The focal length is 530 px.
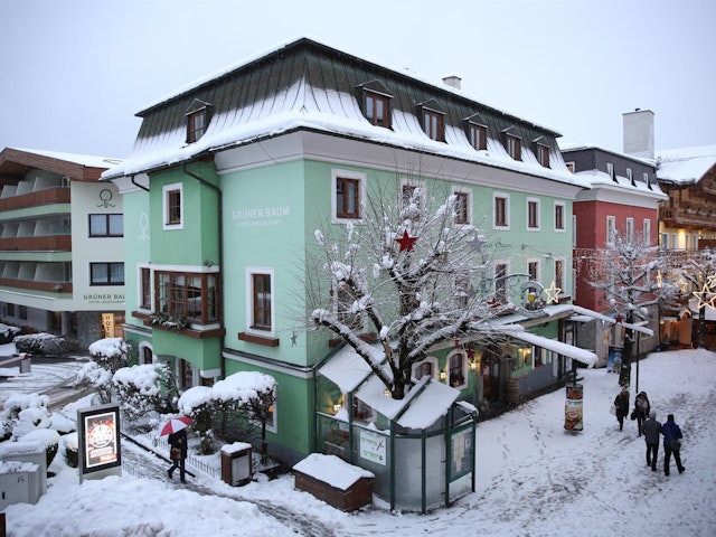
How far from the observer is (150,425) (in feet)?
56.7

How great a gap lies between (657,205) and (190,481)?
109ft

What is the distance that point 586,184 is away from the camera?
82.0 ft

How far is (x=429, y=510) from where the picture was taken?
12242 millimetres

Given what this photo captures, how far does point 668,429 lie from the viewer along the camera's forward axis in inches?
538

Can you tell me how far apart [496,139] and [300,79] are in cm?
981

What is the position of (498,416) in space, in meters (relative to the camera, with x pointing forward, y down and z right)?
(19.19, 5.39, 5.10)

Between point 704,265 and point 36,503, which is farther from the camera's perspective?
point 704,265

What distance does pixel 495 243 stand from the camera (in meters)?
20.5

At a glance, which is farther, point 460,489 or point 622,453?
point 622,453

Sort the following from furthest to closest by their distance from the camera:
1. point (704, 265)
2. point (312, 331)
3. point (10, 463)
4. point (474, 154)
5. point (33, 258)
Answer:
point (33, 258) > point (704, 265) > point (474, 154) > point (312, 331) > point (10, 463)

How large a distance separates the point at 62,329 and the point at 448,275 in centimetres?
3048

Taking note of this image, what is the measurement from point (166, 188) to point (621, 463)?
53.4 ft

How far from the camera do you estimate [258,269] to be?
15539 mm

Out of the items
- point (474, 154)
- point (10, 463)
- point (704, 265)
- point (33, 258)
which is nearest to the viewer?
point (10, 463)

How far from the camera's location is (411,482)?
12312 millimetres

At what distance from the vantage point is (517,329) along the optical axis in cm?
1309

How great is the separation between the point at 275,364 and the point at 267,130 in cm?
641

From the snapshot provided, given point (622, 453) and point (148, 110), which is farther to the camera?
point (148, 110)

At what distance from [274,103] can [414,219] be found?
5.44 meters

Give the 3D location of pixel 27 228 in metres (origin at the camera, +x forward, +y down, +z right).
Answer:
(38.81, -2.92, -24.31)

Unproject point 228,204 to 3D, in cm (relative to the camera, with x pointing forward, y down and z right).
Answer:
(1656, -202, -406)

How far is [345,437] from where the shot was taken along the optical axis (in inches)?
538
